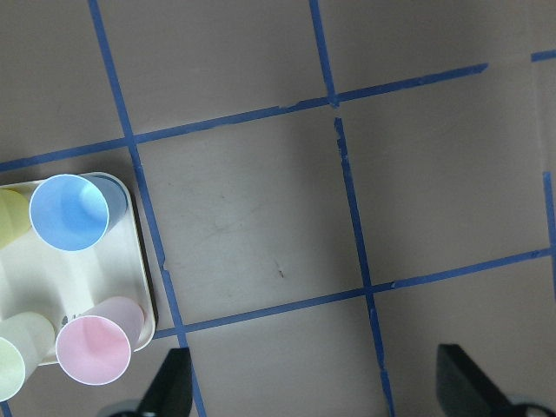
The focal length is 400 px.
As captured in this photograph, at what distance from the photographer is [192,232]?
19.22 inches

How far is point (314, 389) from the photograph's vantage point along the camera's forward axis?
1.725 ft

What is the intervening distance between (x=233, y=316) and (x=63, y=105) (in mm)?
319

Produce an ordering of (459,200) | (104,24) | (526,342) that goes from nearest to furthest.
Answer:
(104,24)
(459,200)
(526,342)

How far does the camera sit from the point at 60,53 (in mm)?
450

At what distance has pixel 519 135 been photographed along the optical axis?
0.483 meters

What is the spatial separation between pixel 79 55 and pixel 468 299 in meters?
0.551

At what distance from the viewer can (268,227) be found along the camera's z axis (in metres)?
0.490

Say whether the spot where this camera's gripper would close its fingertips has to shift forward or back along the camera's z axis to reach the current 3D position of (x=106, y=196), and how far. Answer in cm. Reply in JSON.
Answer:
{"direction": "forward", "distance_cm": 24.1}

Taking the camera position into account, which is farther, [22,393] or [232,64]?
[22,393]

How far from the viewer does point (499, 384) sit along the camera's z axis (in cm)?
53.5

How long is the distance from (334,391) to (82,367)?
307mm

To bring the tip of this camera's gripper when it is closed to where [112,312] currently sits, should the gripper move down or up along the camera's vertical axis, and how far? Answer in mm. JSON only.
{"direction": "down", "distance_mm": 56}

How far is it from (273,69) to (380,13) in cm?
13.6

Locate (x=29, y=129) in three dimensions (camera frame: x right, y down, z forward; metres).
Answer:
(-0.289, -0.092, 0.462)

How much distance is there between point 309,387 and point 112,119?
1.351 ft

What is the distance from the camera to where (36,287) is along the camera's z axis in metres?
0.489

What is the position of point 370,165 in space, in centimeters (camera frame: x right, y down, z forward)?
(10.8, -5.4, 48.3)

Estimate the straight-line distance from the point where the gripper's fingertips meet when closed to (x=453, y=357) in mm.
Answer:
53

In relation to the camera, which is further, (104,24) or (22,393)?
(22,393)

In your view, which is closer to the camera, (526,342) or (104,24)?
(104,24)

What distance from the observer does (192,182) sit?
0.479 m

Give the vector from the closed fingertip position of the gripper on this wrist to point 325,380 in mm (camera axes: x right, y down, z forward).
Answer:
(46, 164, 364)

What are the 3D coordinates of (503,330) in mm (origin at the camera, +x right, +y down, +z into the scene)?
(290, 157, 523)

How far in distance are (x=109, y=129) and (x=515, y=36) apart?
483 millimetres

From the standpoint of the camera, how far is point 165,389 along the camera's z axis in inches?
4.60

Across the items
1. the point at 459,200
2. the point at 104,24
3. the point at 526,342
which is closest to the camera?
the point at 104,24
